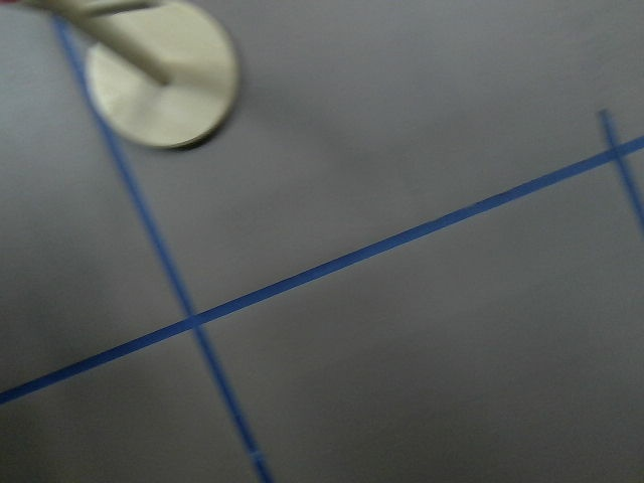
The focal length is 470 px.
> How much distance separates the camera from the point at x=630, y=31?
15.3 inches.
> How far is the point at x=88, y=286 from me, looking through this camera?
16.4 inches.
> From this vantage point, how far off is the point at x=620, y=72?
15.4 inches.
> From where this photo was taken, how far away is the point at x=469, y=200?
15.8 inches.
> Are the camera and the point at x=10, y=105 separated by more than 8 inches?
Yes.
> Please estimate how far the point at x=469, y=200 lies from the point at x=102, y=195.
12.6 inches.
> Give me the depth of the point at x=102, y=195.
16.2 inches.
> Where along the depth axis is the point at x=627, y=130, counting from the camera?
15.5 inches.
